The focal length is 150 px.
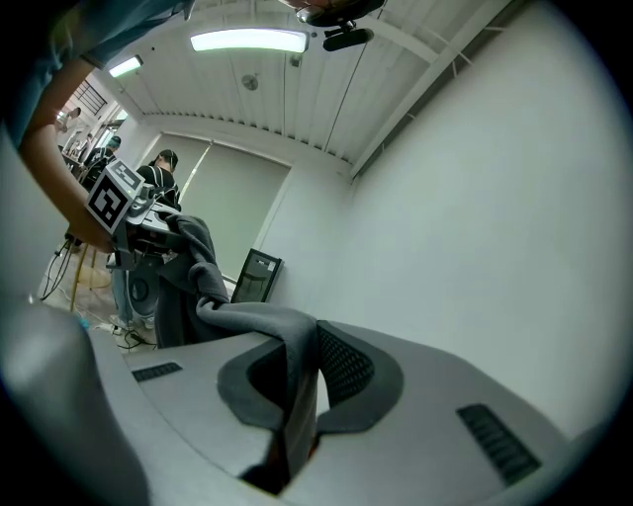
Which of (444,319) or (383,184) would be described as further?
(383,184)

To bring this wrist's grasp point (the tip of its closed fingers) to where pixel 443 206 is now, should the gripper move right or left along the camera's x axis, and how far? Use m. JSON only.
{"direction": "right", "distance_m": 0.603}

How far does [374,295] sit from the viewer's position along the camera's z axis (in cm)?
84.9

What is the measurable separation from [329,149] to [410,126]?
132.5 centimetres

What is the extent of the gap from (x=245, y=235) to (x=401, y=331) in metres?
2.235

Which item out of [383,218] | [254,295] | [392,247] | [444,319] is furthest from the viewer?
[254,295]

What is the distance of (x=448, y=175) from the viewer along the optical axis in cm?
56.4

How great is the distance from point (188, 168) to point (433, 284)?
3.602 m

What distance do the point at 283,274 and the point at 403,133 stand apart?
2.294 m

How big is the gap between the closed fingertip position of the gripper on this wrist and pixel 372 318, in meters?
0.813

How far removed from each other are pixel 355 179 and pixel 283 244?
61.58 inches

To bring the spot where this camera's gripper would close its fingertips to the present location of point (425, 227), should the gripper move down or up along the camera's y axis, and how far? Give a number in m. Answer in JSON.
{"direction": "up", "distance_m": 0.159}

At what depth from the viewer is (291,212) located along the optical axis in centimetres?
219.3

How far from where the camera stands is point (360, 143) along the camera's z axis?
1773 millimetres

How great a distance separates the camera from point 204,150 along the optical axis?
209.7 cm

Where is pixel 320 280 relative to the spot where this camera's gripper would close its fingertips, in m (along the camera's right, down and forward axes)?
(0.067, 0.409, 2.076)

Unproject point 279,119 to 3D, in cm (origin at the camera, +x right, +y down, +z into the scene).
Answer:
(-55.0, -191.1, 175.4)

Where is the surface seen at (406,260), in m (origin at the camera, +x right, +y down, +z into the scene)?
(0.463, 0.059, 0.709)

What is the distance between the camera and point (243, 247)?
7.023ft

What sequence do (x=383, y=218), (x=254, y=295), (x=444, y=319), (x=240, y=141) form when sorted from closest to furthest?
1. (x=444, y=319)
2. (x=383, y=218)
3. (x=254, y=295)
4. (x=240, y=141)

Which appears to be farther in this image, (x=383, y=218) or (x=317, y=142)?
(x=317, y=142)

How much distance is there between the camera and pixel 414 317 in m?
0.509

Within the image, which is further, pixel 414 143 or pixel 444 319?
pixel 414 143

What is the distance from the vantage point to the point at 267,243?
212.2 cm

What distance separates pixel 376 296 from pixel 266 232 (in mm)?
1776

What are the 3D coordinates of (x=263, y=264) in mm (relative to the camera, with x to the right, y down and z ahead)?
(-606, 175, 1643)

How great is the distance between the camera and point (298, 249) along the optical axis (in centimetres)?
217.7
